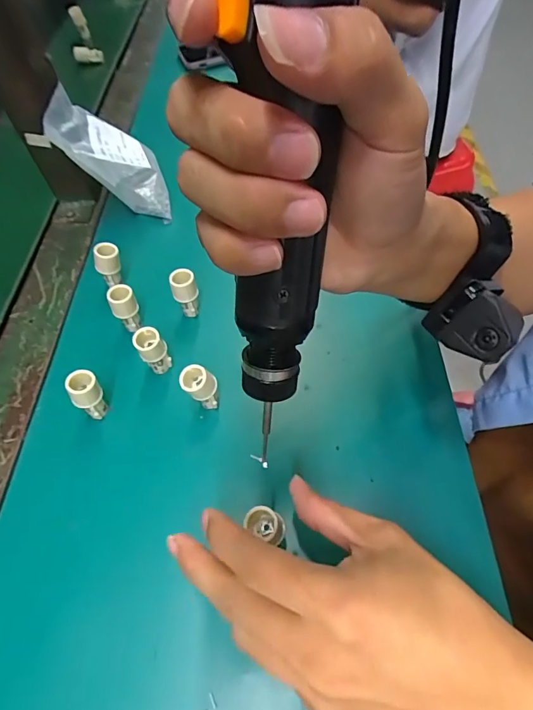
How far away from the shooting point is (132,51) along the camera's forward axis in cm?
63.7

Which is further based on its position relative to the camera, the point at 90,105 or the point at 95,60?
the point at 90,105

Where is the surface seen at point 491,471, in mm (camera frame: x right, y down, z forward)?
(183, 95, 352)

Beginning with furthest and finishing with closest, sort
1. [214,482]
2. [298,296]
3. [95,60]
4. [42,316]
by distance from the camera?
[95,60] > [42,316] > [214,482] > [298,296]

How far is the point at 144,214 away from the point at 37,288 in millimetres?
127

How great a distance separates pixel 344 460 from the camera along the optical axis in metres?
0.300

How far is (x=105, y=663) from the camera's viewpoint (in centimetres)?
23.4

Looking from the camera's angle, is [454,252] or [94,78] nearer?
[454,252]

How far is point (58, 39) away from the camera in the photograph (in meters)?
0.630

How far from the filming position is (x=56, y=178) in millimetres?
431

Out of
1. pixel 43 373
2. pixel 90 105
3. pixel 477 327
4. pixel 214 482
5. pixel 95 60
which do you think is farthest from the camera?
pixel 90 105

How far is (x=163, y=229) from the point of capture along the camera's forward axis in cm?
43.7

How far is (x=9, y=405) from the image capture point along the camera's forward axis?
0.322m

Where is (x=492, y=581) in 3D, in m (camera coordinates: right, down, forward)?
(0.123, 0.124, 0.237)

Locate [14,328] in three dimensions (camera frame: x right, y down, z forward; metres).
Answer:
(-0.212, -0.023, 0.364)

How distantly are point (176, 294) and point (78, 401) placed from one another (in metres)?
0.108

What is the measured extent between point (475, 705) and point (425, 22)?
732 mm

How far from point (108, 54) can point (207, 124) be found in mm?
1147

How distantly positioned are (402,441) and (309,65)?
25.1cm

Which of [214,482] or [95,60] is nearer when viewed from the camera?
[214,482]

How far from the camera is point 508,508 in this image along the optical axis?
318mm

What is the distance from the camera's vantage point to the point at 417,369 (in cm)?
33.4

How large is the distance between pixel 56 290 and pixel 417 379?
0.317 metres
